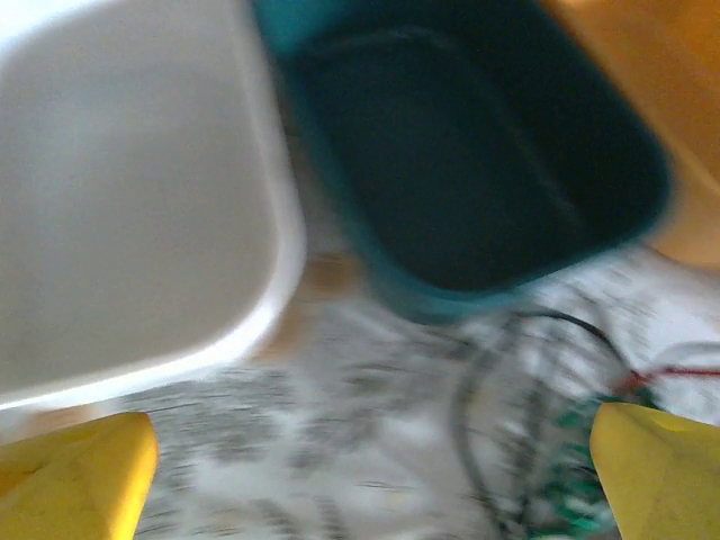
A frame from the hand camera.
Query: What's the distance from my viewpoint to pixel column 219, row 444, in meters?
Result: 0.202 m.
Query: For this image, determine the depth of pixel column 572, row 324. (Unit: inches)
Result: 9.4 in.
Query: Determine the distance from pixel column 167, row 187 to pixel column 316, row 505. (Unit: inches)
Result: 7.6 in.
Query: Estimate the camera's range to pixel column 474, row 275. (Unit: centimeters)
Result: 24.6 cm.
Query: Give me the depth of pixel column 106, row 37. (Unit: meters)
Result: 0.277 m.
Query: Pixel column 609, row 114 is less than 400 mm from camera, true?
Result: Yes.
